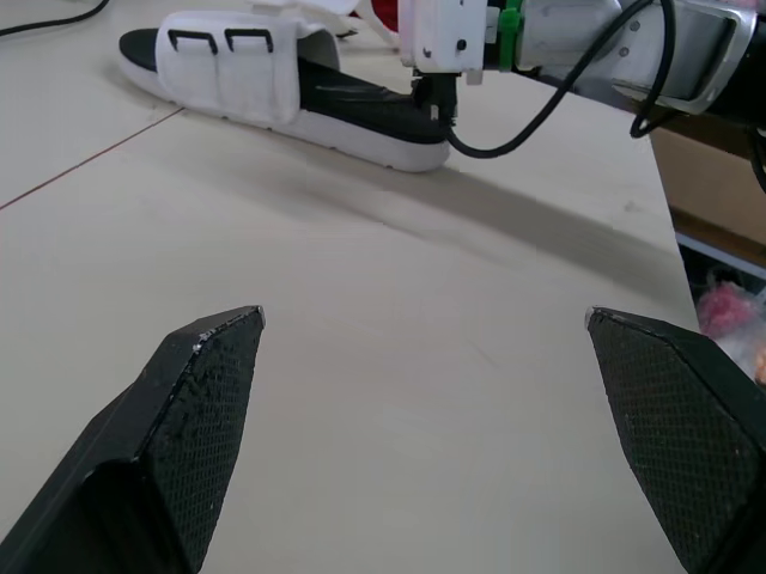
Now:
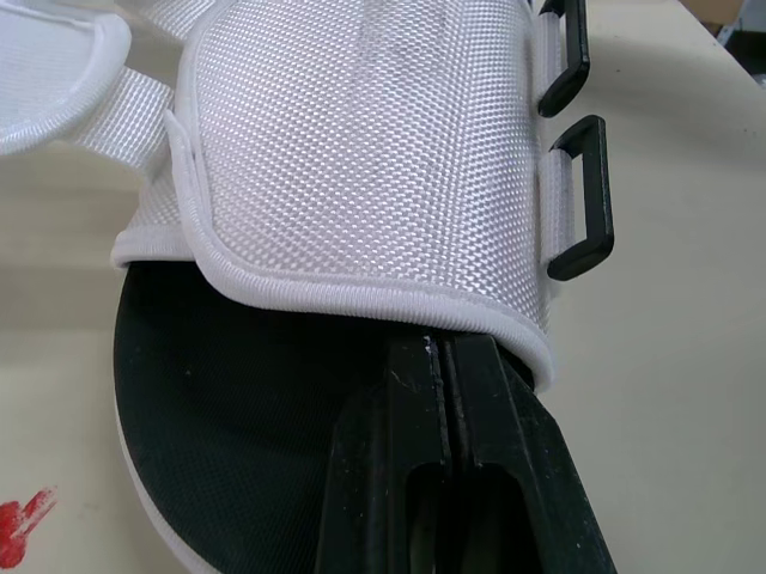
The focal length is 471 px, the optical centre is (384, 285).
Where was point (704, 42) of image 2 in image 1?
[673, 299]
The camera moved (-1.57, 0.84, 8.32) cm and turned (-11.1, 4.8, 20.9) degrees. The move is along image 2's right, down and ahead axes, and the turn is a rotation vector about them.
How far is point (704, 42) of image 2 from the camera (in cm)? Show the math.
In image 1: (673, 299)
Lens distortion: small
Without the rotation = (673, 299) rotated by (11.1, -4.8, -20.9) degrees = (600, 114)
Shift in x = 600 - 704 = -104 px
Pixels from centre = 600 - 384 = 216 px
Depth = (focal length * move right - pixels from centre * move ahead) / shift = (471 * (-1.57) - 216 * 8.32) / (-104) = (-739.47 - 1797.12) / (-104) = -2536.59 / (-104) = 24.4 cm
